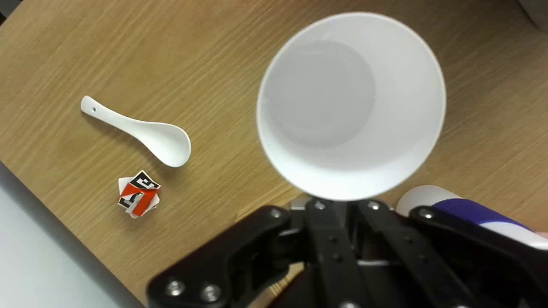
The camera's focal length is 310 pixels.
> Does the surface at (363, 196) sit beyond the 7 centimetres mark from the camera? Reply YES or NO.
YES
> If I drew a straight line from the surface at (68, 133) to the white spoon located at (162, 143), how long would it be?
Straight line: 11.3 centimetres.
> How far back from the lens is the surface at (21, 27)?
The depth is 33.4 centimetres.
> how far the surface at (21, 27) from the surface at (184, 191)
They're about 24.5 centimetres apart.
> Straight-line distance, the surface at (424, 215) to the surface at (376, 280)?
The distance is about 4.3 centimetres.
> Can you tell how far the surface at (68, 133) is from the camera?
Somewhere near 35.3 centimetres.
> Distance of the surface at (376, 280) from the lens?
That's 8.9 centimetres.
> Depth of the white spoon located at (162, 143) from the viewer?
33.8 centimetres, roughly.
